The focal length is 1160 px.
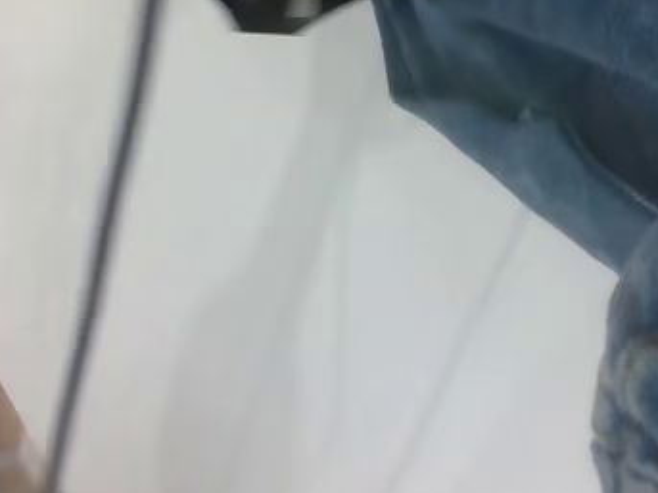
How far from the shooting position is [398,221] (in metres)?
0.441

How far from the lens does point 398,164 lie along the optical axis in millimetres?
440

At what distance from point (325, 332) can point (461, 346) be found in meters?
0.083

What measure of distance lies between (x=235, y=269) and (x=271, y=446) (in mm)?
83

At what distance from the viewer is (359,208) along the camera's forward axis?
461 mm

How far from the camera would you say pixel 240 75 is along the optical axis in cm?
53.2

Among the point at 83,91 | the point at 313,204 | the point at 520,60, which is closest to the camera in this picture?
the point at 520,60

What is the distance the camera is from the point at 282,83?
501mm

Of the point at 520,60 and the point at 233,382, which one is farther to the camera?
the point at 233,382

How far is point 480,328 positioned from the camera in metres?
0.405

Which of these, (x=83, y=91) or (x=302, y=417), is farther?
(x=83, y=91)

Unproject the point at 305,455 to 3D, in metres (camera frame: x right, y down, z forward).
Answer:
(-0.010, 0.088, 0.494)

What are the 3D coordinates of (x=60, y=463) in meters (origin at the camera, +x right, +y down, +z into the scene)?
(-0.163, 0.132, 0.721)

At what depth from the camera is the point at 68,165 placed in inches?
27.94

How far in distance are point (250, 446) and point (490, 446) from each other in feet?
0.512

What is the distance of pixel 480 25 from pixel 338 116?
120 millimetres

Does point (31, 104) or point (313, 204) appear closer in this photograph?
point (313, 204)

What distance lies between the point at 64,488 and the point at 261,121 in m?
0.312

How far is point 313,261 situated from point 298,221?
20mm

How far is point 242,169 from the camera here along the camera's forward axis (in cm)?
53.3

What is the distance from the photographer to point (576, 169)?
336mm

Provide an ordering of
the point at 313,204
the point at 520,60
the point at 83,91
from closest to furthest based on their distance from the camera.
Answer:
the point at 520,60, the point at 313,204, the point at 83,91

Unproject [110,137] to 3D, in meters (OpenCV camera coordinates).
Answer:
(-0.123, -0.062, 0.659)
